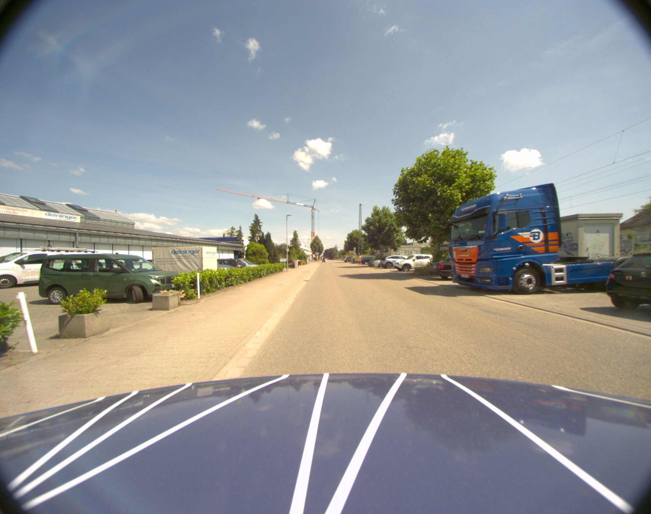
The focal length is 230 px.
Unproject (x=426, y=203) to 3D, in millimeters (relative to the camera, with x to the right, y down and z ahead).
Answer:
(6644, -3752, 15249)

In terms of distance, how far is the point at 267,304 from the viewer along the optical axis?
311 inches

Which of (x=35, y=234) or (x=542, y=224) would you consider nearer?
(x=542, y=224)

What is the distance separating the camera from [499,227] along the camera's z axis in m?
7.71

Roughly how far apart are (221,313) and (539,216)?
36.2ft

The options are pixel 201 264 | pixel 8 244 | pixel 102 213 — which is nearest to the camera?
pixel 201 264

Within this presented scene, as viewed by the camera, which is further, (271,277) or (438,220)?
(271,277)

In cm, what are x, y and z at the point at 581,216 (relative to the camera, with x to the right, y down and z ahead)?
(1182, -201, 1060)

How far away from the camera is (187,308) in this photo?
24.8 feet

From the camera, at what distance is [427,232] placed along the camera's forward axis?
1446 cm

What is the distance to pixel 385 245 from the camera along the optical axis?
33.0m

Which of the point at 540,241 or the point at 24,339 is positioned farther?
the point at 540,241

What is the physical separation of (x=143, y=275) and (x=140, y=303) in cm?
119

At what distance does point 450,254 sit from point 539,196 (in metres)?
3.50

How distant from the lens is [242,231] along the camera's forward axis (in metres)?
37.0

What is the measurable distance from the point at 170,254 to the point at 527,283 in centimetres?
1510

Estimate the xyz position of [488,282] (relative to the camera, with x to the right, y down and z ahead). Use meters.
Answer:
(5.70, 0.81, 8.07)

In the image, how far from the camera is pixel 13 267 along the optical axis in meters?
11.3

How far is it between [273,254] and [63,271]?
2705 cm

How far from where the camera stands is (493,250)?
789 cm

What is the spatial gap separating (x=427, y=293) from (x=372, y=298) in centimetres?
273

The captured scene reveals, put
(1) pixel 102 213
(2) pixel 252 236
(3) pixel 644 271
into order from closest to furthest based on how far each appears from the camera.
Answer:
1. (3) pixel 644 271
2. (1) pixel 102 213
3. (2) pixel 252 236

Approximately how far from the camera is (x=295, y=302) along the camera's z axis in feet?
28.2
